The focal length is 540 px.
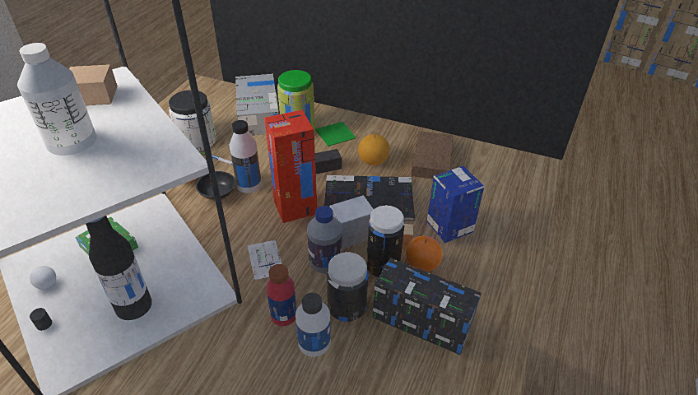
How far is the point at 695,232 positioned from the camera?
231.9 cm

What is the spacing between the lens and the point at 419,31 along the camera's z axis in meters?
1.312

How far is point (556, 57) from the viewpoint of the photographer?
48.24 inches

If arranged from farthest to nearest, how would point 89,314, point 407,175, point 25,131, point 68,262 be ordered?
point 407,175 → point 68,262 → point 89,314 → point 25,131

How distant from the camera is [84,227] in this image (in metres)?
1.039

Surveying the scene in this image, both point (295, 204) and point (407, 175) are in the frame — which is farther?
point (407, 175)

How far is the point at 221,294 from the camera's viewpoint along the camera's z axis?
926 millimetres

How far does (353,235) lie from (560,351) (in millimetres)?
1237

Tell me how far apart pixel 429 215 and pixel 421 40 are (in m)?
0.500

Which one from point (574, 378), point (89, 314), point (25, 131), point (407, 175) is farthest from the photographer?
point (574, 378)

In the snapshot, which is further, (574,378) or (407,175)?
(574,378)

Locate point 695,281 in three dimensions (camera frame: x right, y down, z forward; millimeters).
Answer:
(1370, 331, 2123)

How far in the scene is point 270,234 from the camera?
1044 mm

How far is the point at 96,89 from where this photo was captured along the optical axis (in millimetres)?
809

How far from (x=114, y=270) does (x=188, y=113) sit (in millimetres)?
460

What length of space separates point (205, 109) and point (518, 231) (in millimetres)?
714

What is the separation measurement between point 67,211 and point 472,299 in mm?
576

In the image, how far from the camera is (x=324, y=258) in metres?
0.948

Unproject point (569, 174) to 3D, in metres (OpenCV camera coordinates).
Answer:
(1.067, -0.114, 2.600)

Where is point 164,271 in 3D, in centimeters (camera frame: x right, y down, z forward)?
(-33.1, 13.2, 96.2)

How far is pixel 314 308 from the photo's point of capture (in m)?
0.785

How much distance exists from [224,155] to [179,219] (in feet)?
0.736
